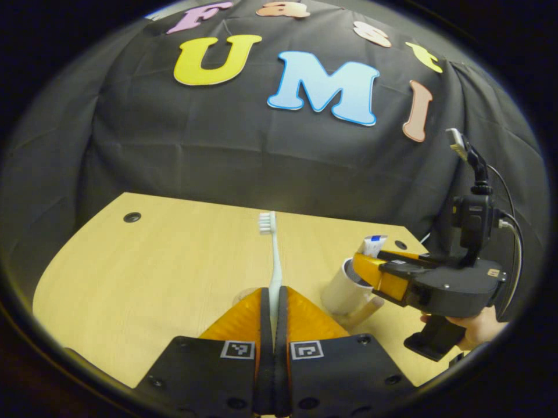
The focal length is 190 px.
<question>Could you figure out which of the spot at <285, 301> and the spot at <162, 146> is farther away? Reply in plain English.</question>
<answer>Of the spot at <285, 301> and the spot at <162, 146>, the one with the larger depth is the spot at <162, 146>.</answer>
<question>camera to the spot at <177, 325> distance pls
Reply in plain English.</question>
<answer>The distance between the lens and the spot at <177, 325> is 0.217 m.</answer>
<question>How far does the spot at <232, 282> lie from the point of view of this shot? Reply in plain English.</question>
<answer>The z-distance from the camera to the spot at <232, 282> is 0.344 m.</answer>
<question>What is the depth value of the spot at <282, 166>? Reply in plain English.</question>
<answer>Seen from the camera, the spot at <282, 166> lies at a depth of 0.715 m.</answer>
<question>If I drew a straight line from the spot at <177, 325> to the spot at <282, 166>, how long would it be? Reply in plain English.</question>
<answer>The estimated distance from the spot at <282, 166> to the spot at <177, 325> is 0.670 m.</answer>
<question>What's the camera depth reading for the spot at <385, 328>? Reply in plain English.</question>
<answer>From the viewpoint of this photo, the spot at <385, 328> is 0.266 m away.</answer>
<question>distance from camera to the spot at <326, 220>? Reply in plain English.</question>
<answer>The estimated depth of the spot at <326, 220> from the camera is 0.690 m.</answer>
